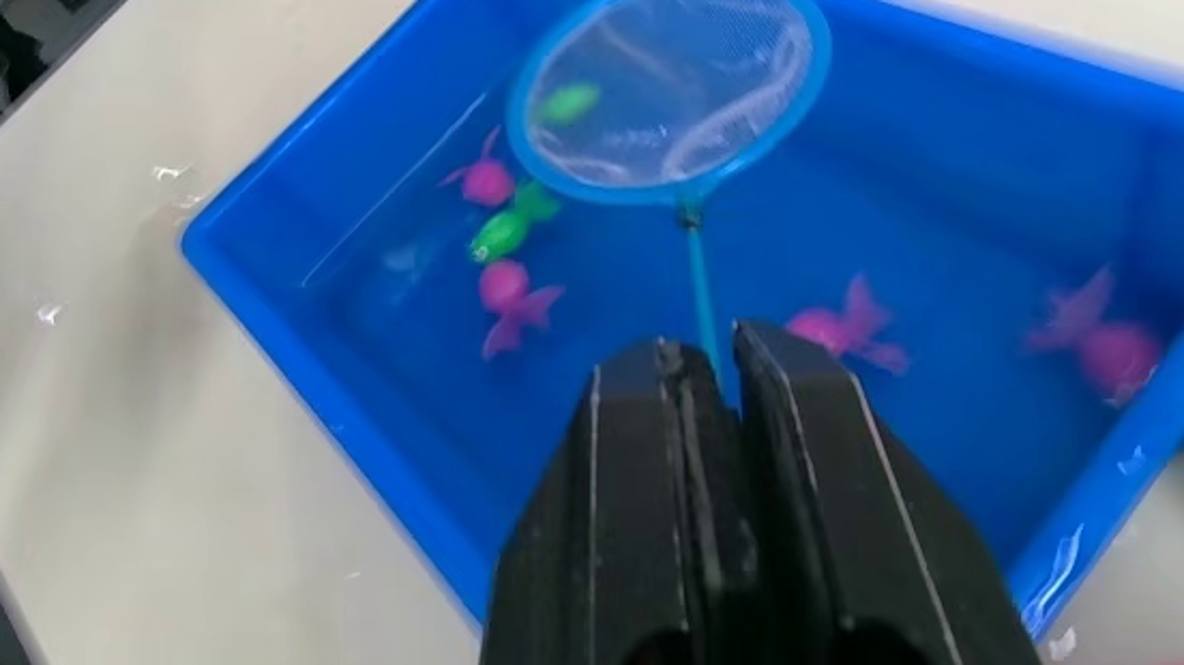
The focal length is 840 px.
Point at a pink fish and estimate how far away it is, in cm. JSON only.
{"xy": [507, 294], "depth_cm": 29.8}
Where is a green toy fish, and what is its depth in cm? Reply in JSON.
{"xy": [535, 204], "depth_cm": 31.8}
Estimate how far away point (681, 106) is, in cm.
19.0
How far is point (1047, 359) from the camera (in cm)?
21.4
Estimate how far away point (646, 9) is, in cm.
19.8
